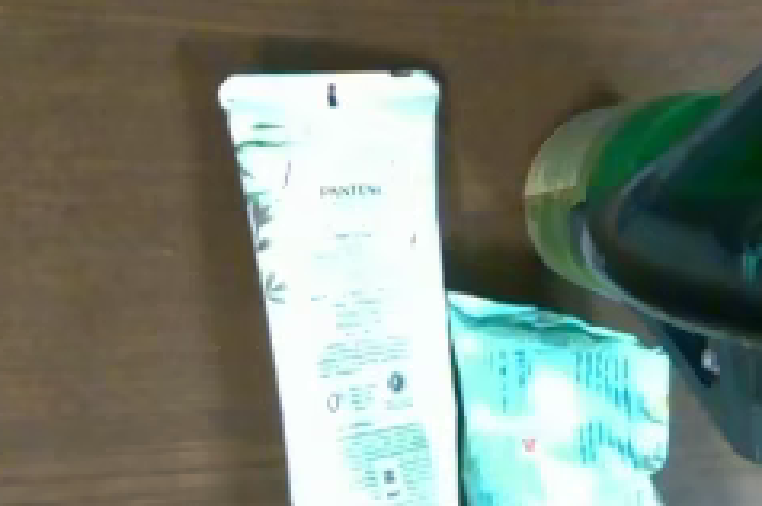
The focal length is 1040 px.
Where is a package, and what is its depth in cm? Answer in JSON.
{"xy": [561, 382], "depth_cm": 33.3}
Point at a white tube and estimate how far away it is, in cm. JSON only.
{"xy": [334, 129], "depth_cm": 34.0}
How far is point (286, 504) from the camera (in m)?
0.355
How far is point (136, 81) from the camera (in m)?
0.352
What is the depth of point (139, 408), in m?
0.349
